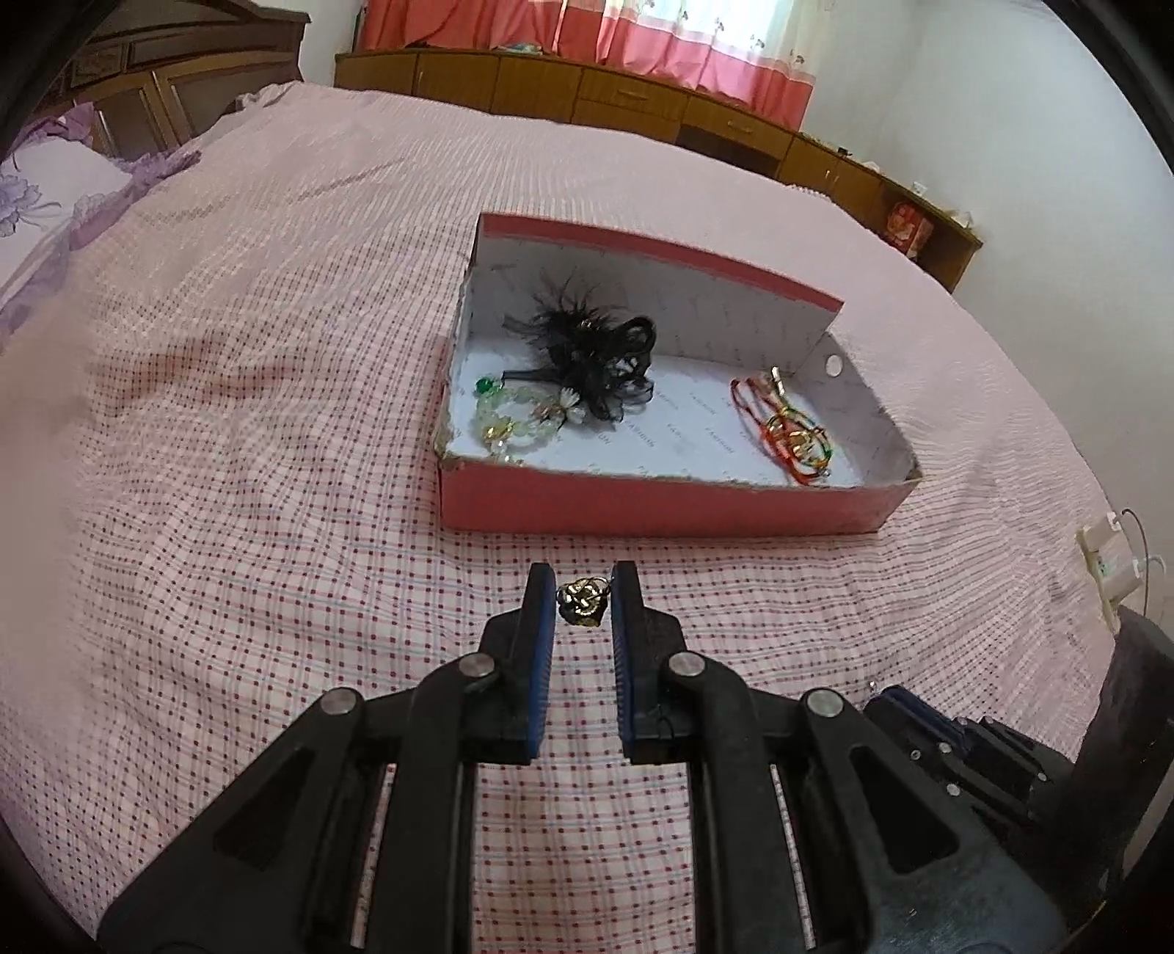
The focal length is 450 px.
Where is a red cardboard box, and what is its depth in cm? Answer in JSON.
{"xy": [660, 507], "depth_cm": 18.2}
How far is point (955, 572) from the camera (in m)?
0.233
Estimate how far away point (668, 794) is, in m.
0.126
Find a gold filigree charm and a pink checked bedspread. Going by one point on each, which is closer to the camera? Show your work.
Gold filigree charm: pixel (583, 602), depth ~ 11.9 cm
Pink checked bedspread: pixel (257, 514), depth ~ 15.8 cm
Comparison: 11.9 < 15.8
Answer: gold filigree charm
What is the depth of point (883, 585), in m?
0.214
